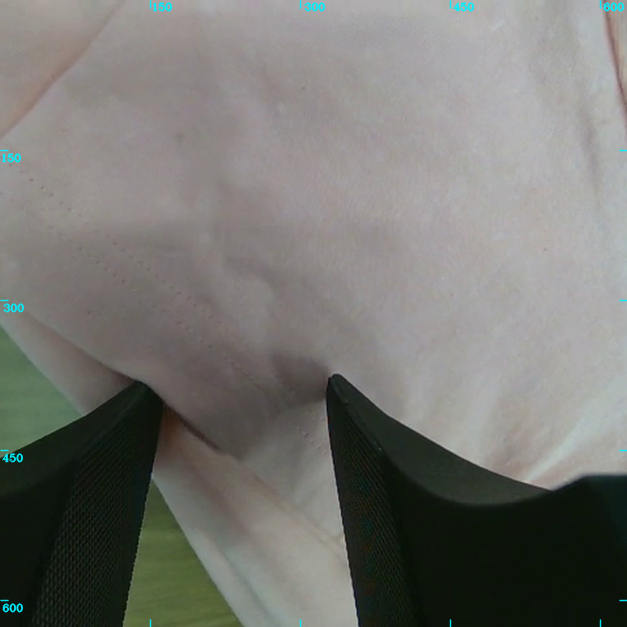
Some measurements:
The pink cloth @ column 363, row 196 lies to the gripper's right.
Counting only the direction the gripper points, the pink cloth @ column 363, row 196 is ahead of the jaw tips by 3.2 cm.
